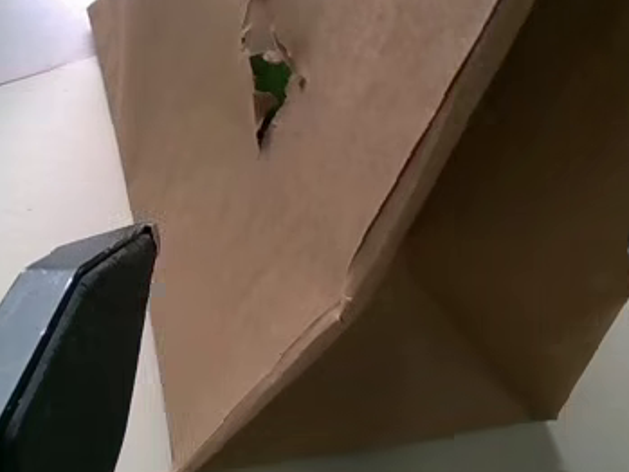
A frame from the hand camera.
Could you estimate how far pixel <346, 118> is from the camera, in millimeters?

112

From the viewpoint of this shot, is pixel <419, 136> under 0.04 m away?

No

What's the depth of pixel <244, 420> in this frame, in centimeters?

13.5

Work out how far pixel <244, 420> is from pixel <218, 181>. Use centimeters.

5.2

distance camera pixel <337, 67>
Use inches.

4.6

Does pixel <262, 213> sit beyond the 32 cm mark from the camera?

No

